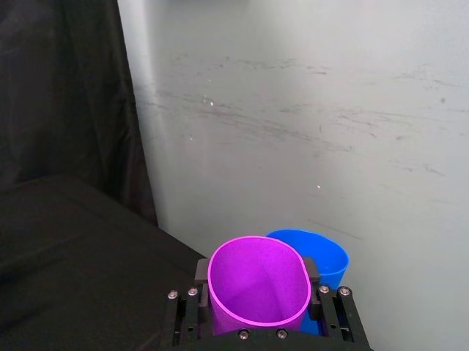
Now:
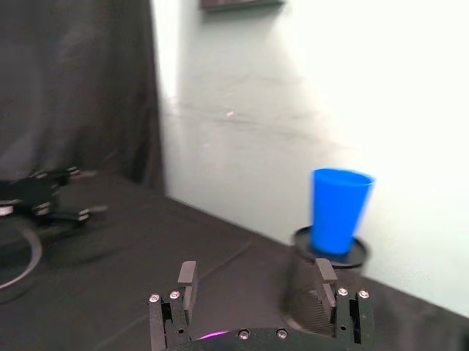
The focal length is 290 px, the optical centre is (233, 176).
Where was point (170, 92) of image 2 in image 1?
[147, 77]
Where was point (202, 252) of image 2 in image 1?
[146, 310]
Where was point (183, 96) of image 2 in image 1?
[161, 83]
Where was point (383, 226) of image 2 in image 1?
[390, 244]
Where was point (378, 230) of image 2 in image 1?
[383, 248]
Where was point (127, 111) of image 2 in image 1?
[93, 106]
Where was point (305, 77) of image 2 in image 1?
[295, 59]
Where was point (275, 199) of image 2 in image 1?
[265, 204]
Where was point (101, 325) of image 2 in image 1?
out of view
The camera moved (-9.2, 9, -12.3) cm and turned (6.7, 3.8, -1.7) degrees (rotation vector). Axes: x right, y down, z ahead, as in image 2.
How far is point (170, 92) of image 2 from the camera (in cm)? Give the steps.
Match in image 1: (147, 77)
Lens distortion: small
With the camera's turn undone = (147, 77) rotated by (-6.7, -3.8, 1.7) degrees = (131, 109)
Disparity in x = 131 - 170 = -39 px
Pixels from centre = 131 - 233 = -102 px
Depth = (focal length × move right - pixels from centre × move ahead) / disparity = (290 × (-9.2) - (-102) × (-12.3)) / (-39) = (-2668 - 1254.6) / (-39) = -3922.6 / (-39) = 100.6 cm
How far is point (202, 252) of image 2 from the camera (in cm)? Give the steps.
Match in image 1: (146, 310)
Lens distortion: small
With the camera's turn undone = (146, 310) rotated by (-6.7, -3.8, 1.7) degrees = (113, 354)
Disparity in y = 354 - 252 = 102 px
Pixels from centre = 354 - 176 = 178 px
Depth = (focal length × move down - pixels from centre × move ahead) / disparity = (290 × 9 - 178 × (-12.3)) / 102 = (2610 - (-2189.4)) / 102 = 4799.4 / 102 = 47.1 cm
